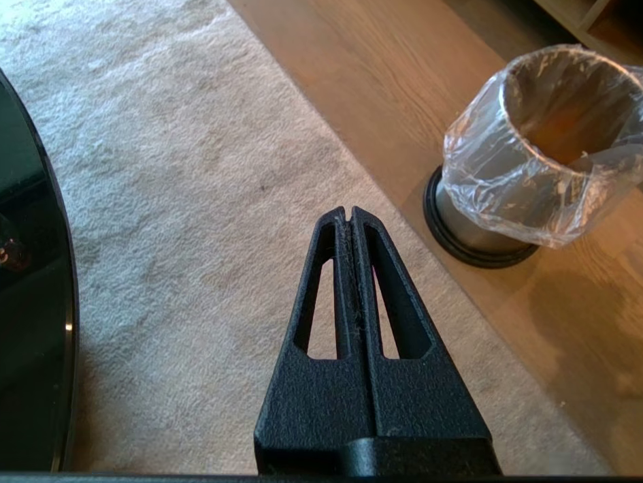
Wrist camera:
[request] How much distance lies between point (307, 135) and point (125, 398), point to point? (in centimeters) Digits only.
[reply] 57.6
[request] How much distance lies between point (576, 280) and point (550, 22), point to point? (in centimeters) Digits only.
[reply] 63.2
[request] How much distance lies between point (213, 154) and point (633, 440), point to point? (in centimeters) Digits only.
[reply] 87.6
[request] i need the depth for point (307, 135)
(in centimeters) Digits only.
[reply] 89.2
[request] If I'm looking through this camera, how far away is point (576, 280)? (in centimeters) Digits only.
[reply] 81.2
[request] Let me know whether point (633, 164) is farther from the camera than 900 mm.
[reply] nope
